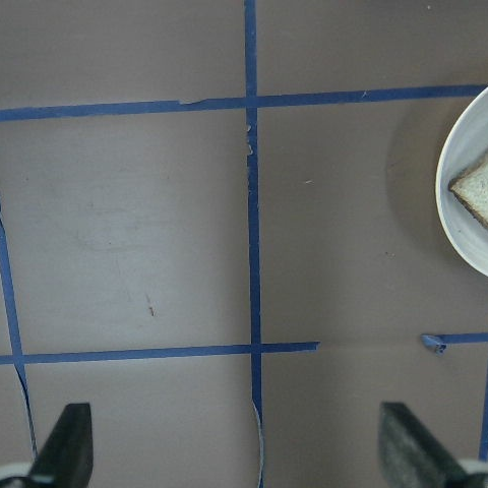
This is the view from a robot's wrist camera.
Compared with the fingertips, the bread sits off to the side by 24.6 centimeters to the right.
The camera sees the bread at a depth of 41.8 centimeters.
